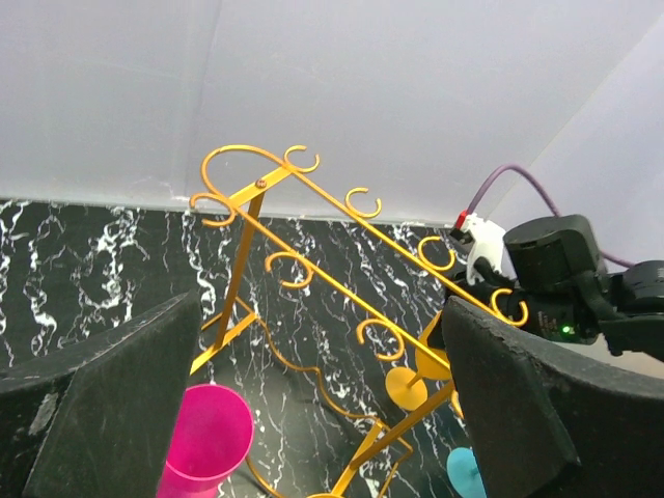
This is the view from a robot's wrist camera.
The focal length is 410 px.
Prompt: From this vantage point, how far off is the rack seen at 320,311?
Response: About 70.7 cm from the camera.

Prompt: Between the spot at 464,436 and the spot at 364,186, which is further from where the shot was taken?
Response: I think the spot at 364,186.

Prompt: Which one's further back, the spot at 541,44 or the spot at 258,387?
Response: The spot at 541,44 sits farther back.

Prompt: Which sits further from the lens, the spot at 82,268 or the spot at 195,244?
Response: It's the spot at 195,244.

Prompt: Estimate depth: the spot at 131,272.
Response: 62.8 cm, roughly.

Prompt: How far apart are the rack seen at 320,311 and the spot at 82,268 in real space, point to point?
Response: Straight line: 37.8 cm.

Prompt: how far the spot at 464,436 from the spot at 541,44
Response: Estimated: 71.4 cm.

